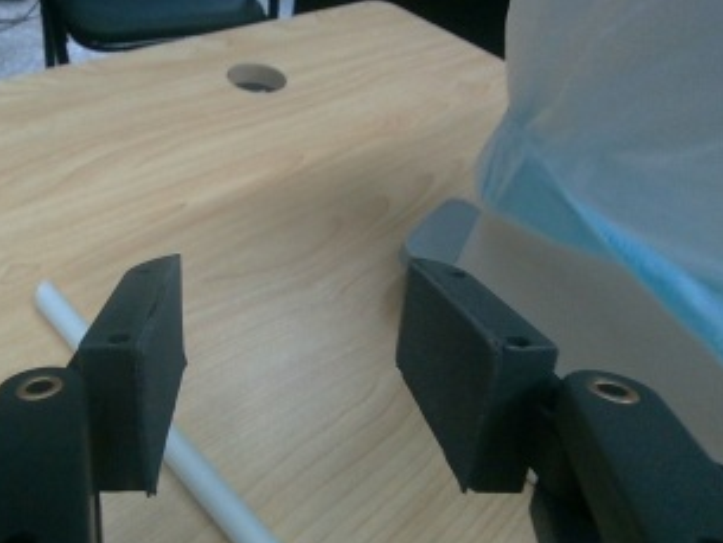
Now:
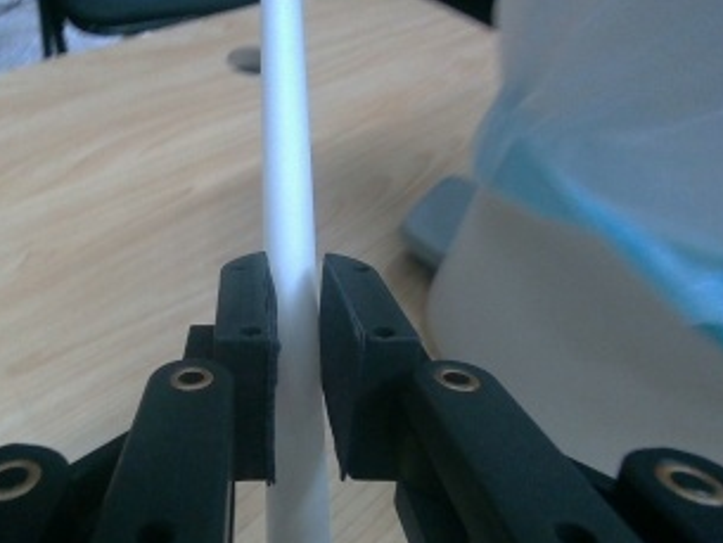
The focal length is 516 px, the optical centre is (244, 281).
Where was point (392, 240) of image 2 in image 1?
[391, 262]
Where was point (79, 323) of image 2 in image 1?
[60, 341]
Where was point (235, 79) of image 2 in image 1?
[235, 95]
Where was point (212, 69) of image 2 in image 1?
[211, 84]
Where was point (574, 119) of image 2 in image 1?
[591, 139]
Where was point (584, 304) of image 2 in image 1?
[597, 338]
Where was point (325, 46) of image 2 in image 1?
[327, 65]
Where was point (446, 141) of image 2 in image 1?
[448, 163]
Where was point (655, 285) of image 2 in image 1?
[686, 322]
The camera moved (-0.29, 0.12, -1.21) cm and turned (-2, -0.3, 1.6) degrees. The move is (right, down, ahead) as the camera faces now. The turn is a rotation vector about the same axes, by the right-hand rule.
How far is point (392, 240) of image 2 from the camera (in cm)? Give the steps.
Same point in image 1: (391, 262)
Lens distortion: small
Without the rotation = (391, 262) rotated by (2, 0.3, -1.6) degrees = (393, 240)
Parallax in x = 393 - 392 = 1 px, too small to triangulate
Depth ~ 30.7 cm
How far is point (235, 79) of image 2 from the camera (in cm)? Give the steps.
Same point in image 1: (235, 95)
Lens distortion: small
Without the rotation = (235, 95) rotated by (2, 0.3, -1.6) degrees = (232, 75)
Parallax in y = 75 - 79 = -4 px, too small to triangulate
Depth ~ 40.8 cm
